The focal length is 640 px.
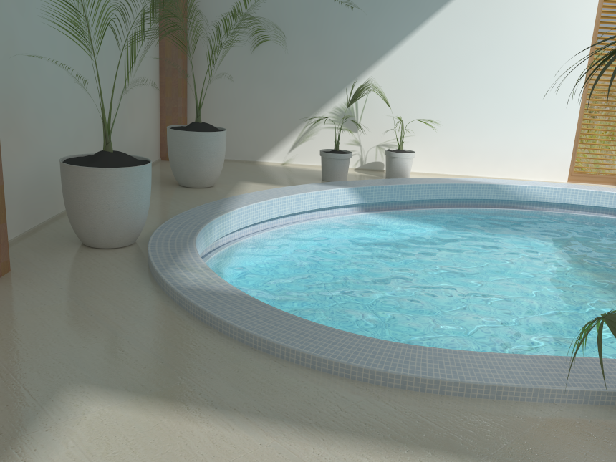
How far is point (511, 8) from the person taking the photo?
8362 millimetres

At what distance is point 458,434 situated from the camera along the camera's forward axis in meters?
2.66

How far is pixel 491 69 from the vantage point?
28.1 feet

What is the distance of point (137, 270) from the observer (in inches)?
174

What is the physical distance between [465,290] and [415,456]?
9.29 feet

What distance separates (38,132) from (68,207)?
2.87 feet

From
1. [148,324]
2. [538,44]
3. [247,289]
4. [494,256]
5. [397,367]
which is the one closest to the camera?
[397,367]

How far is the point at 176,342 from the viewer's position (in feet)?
11.1

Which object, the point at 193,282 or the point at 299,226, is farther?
the point at 299,226

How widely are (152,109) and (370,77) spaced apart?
293 centimetres

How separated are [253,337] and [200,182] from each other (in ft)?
13.2

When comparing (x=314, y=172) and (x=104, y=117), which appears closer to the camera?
(x=104, y=117)

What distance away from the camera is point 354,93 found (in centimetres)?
820

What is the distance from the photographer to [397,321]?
4.45 meters

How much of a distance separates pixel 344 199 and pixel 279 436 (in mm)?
4921

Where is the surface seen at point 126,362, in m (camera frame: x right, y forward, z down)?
(-0.89, 3.13, 0.64)

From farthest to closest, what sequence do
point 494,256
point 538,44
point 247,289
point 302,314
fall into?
point 538,44
point 494,256
point 247,289
point 302,314

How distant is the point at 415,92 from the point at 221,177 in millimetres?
2935

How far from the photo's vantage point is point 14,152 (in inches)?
191

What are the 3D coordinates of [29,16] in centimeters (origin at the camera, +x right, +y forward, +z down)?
(-213, 496, -164)

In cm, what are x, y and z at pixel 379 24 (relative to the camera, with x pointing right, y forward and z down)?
(96, 851, -275)

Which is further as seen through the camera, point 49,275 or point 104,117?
point 104,117

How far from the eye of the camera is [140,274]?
14.3ft
